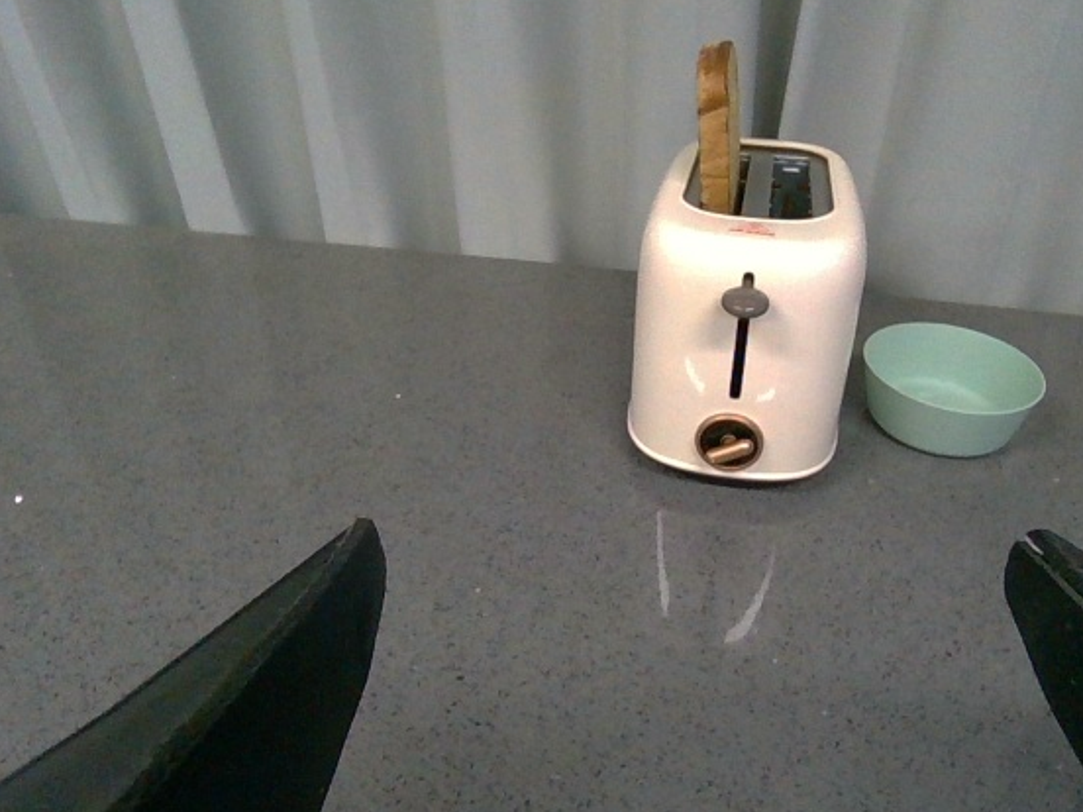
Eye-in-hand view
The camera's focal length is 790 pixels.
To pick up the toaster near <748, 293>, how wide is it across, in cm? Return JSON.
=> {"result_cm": 12.1}
